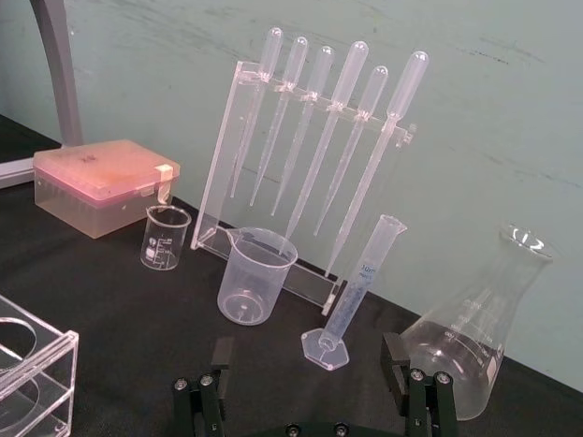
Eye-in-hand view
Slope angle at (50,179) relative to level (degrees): 88°
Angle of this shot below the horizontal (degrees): 25°
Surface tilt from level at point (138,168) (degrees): 1°
